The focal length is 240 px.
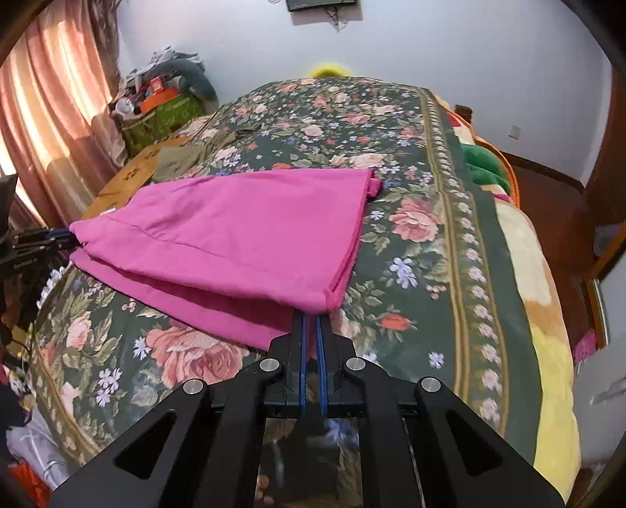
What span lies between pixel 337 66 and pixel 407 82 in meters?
0.44

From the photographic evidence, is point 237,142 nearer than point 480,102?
Yes

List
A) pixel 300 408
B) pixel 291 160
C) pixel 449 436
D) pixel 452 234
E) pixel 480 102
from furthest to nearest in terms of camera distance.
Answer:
1. pixel 480 102
2. pixel 291 160
3. pixel 452 234
4. pixel 300 408
5. pixel 449 436

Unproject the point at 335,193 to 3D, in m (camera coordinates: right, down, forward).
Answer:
(0.031, -0.072, 0.259)

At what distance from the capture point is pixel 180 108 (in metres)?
1.30

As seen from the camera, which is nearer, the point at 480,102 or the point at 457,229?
the point at 457,229

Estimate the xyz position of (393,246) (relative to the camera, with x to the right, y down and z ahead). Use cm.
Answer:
(7.6, -1.1, 20.4)

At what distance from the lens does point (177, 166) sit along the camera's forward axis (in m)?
0.53

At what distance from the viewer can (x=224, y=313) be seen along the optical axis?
0.14 meters

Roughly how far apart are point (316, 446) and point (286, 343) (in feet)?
0.20

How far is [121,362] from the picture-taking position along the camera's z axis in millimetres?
108

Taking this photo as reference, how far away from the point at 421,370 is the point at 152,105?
1.85m

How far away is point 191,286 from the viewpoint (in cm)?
13.9

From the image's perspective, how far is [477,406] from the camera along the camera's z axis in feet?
0.29

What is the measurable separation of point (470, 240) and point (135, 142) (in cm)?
210.3

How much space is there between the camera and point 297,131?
0.43m

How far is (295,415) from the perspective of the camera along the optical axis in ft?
0.21
